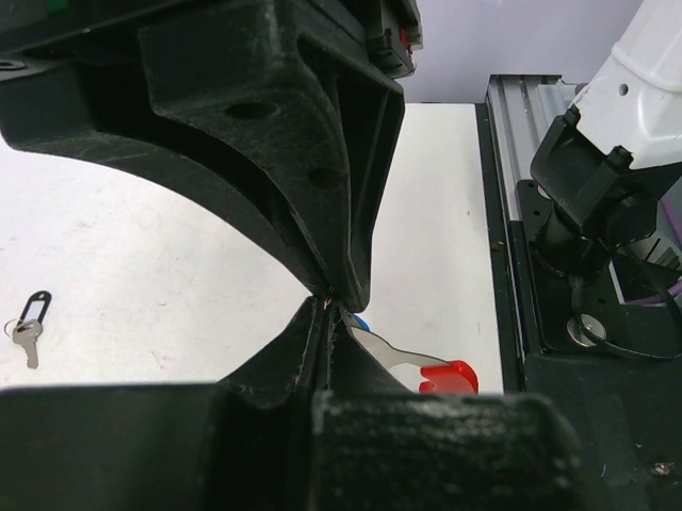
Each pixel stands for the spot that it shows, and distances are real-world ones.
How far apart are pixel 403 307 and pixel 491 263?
0.101 metres

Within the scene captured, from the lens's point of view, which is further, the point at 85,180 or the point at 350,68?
the point at 85,180

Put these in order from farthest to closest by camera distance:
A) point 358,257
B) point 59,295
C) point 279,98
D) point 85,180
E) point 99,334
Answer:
point 85,180 → point 59,295 → point 99,334 → point 358,257 → point 279,98

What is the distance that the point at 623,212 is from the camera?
0.914ft

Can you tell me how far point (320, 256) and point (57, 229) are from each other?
47.5 cm

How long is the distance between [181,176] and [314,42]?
0.046 meters

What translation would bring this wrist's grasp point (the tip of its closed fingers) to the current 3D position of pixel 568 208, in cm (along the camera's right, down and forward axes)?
(17.2, -5.5, 15.3)

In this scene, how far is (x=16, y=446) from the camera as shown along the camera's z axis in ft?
0.102

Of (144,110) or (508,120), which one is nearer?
(144,110)

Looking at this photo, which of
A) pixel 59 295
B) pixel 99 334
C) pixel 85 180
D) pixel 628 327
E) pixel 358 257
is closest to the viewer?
pixel 358 257

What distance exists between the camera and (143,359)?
0.373 metres

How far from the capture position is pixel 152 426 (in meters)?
0.032

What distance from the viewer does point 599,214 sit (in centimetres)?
28.7

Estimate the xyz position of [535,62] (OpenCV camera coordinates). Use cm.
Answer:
(26.1, -26.3, 55.0)

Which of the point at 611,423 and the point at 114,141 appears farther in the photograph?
the point at 611,423

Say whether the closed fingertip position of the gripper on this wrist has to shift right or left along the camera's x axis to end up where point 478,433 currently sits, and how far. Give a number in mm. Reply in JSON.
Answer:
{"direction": "right", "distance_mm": 16}

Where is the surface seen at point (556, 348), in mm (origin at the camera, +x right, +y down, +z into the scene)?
(179, 73, 342)

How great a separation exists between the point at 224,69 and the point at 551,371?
14.16 inches

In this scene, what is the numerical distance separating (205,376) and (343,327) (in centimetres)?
28.3

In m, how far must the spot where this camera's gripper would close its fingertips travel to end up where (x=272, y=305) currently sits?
0.254

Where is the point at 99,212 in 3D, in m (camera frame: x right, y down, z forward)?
(-0.280, -0.056, 0.487)

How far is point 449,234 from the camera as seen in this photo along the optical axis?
1.400 feet

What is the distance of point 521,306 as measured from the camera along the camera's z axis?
0.373m

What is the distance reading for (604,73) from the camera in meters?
0.259

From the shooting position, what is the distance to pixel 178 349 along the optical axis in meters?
0.376

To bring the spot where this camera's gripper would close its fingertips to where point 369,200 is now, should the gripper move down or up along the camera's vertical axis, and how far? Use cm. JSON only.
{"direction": "up", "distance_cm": 3.7}

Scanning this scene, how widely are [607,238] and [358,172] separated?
25.9 centimetres
